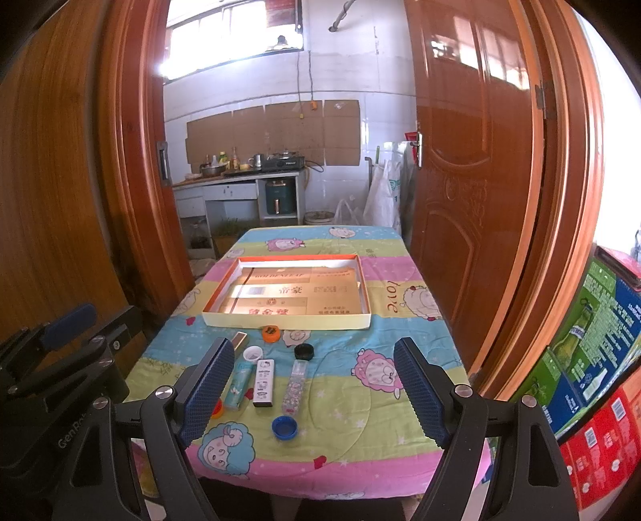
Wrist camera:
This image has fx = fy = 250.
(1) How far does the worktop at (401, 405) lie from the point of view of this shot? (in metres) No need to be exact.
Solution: About 0.28 metres from the camera.
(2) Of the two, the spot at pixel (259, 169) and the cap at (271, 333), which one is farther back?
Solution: That's the spot at pixel (259, 169).
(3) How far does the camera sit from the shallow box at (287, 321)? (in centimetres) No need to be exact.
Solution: I'd say 41 centimetres.
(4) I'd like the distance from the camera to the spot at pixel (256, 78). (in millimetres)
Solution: About 1816 millimetres from the camera.
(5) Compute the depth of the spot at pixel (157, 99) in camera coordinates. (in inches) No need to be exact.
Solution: Around 13 inches.
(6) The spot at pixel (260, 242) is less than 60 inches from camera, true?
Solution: yes
